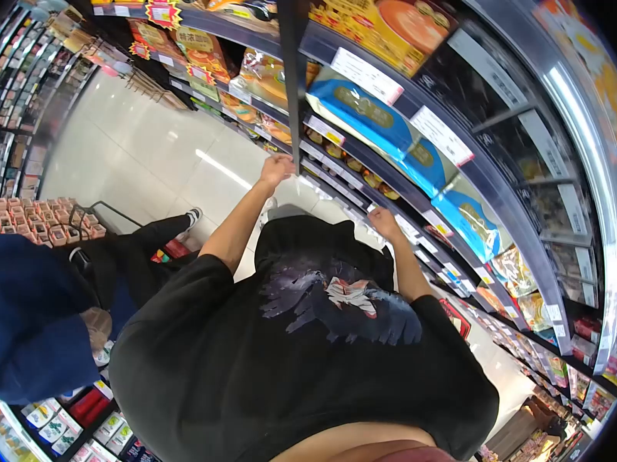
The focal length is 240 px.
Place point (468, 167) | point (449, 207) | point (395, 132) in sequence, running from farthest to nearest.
1. point (449, 207)
2. point (395, 132)
3. point (468, 167)

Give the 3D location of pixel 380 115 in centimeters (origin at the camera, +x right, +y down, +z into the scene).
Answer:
(14.9, -23.5, 42.7)

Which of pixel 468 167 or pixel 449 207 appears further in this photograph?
pixel 449 207

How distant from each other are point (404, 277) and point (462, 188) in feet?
0.812

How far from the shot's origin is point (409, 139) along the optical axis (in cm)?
41.6

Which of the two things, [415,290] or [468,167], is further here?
[415,290]

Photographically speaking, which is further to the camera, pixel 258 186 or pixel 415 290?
pixel 258 186

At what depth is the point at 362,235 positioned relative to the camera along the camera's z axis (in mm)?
1445

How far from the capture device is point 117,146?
137.6cm

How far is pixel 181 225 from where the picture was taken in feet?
3.863

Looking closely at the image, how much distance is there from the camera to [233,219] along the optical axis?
0.465 metres

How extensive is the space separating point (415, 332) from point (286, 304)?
0.169m

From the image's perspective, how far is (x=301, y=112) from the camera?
52.1cm

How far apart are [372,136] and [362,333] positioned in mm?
371

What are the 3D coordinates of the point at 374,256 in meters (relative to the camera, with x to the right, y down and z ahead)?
(0.159, 0.061, 0.556)

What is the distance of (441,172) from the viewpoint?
0.461 meters

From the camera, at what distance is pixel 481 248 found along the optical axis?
0.502 metres

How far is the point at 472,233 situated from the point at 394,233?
21.3 centimetres

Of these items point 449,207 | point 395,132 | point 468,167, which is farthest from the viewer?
point 449,207

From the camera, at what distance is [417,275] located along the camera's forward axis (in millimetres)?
489

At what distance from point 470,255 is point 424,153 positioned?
1.073 feet

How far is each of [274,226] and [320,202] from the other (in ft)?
2.861

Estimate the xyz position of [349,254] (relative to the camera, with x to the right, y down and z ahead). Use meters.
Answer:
(0.085, 0.048, 0.486)
